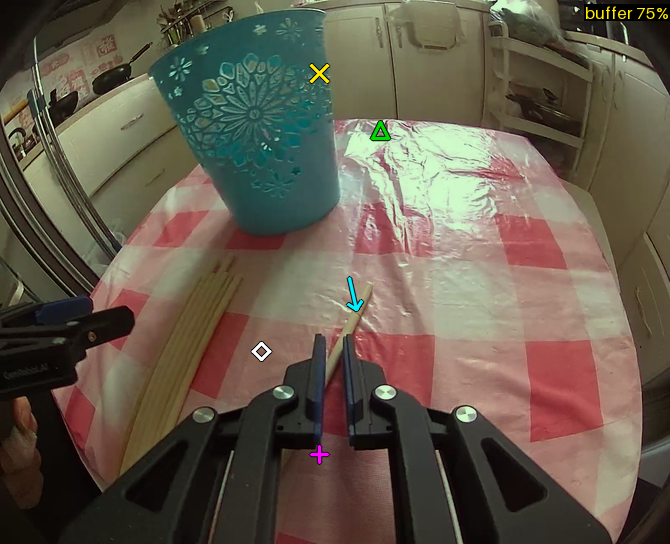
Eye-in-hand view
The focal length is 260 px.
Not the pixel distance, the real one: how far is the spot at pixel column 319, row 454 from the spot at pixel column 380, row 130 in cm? 35.1 centimetres
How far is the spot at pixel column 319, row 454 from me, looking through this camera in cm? 9.7 centimetres
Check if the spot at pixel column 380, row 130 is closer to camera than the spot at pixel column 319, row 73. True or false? false
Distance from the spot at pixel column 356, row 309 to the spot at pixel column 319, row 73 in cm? 14.8 centimetres
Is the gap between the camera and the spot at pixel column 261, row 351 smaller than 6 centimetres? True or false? false
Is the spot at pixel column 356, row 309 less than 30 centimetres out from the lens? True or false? true
